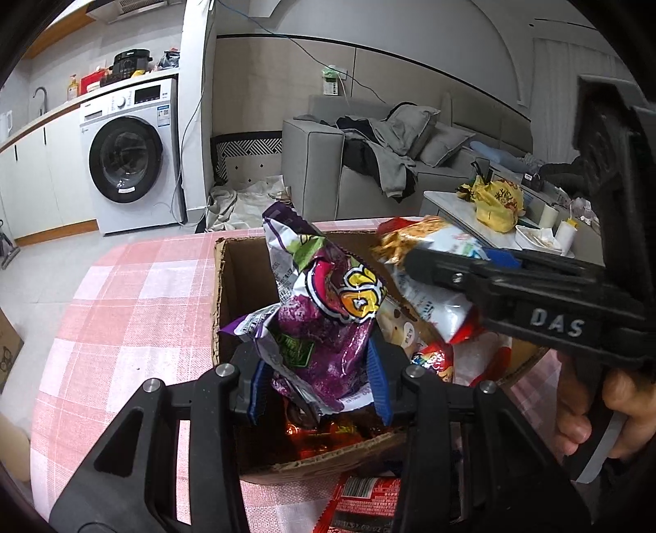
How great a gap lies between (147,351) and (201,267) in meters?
0.17

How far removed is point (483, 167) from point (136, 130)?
2633 millimetres

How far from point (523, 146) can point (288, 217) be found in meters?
4.74

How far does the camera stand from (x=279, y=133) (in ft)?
6.69

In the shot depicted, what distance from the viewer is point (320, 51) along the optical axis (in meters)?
1.71

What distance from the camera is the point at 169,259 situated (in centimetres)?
38.3

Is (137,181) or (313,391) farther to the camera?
(137,181)

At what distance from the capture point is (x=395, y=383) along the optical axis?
0.245 feet

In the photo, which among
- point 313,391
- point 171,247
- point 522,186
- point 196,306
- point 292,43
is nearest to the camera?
point 313,391

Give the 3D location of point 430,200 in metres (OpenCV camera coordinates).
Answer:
(0.501, -0.255, 1.079)

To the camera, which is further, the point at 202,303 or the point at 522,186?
the point at 522,186

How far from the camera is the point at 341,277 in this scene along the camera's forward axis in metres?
0.13

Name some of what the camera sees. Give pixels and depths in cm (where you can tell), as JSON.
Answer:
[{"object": "red packet", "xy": [361, 504]}, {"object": "open brown cardboard box", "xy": [230, 295]}, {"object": "crinkled purple snack bag", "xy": [324, 324], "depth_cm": 10.7}]

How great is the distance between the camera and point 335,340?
0.11m

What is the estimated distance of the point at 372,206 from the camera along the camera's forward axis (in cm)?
153.3

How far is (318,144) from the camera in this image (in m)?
1.24

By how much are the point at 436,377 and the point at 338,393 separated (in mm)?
55

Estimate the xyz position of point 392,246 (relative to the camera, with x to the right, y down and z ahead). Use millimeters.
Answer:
(45, -6, 158)
